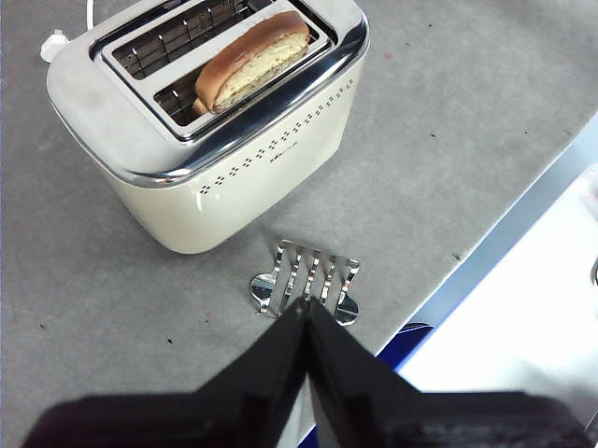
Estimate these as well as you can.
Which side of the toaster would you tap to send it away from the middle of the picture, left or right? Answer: right
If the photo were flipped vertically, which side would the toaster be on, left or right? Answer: left
